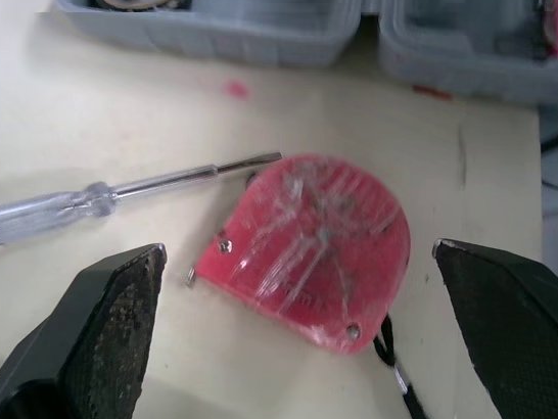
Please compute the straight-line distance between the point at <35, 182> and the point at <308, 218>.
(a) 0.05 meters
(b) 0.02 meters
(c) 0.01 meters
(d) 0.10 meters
(d)
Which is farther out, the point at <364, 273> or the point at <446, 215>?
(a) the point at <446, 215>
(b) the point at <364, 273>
(a)
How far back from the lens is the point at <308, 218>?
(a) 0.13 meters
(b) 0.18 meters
(a)
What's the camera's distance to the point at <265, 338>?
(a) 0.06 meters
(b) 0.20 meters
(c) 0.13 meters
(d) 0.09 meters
(c)
